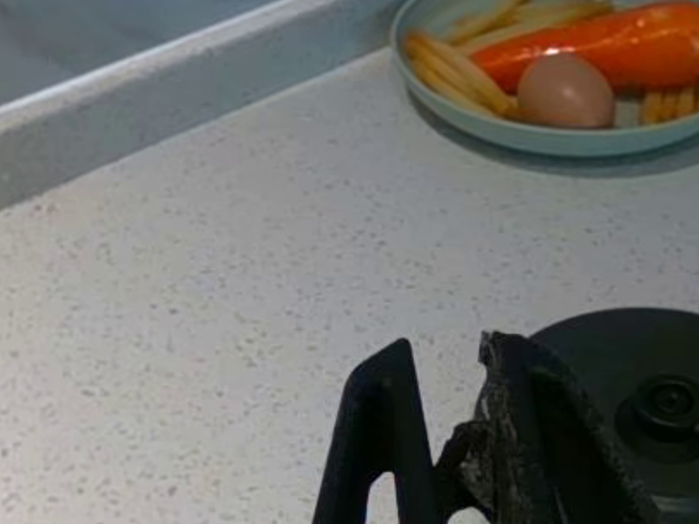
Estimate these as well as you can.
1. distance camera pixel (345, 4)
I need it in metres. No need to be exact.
About 0.64 metres.
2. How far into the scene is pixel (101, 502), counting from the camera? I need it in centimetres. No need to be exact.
About 41 centimetres.
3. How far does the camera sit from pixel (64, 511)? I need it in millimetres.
About 407 millimetres.
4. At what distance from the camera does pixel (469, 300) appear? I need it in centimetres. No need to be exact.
About 49 centimetres.
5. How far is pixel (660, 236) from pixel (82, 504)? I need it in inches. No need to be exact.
About 11 inches.
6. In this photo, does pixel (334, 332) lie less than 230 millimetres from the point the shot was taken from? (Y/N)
N.
